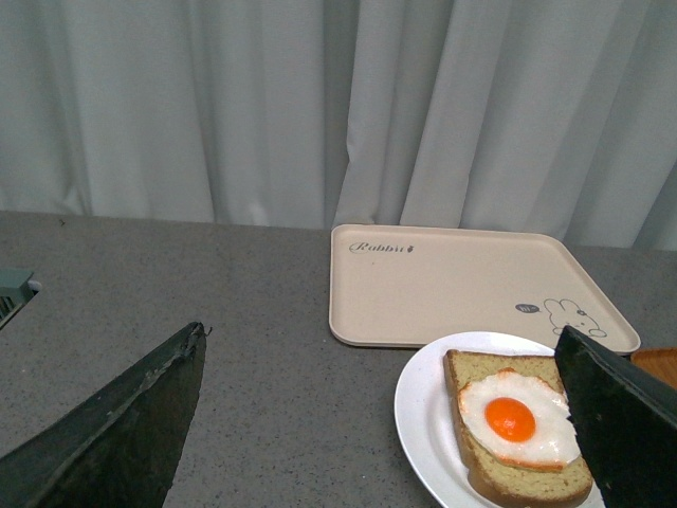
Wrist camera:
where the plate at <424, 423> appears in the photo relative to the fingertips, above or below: below
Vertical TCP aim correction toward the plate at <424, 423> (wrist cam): down
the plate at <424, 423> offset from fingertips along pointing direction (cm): 18
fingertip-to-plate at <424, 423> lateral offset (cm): 7 to the right
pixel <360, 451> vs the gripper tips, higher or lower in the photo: lower
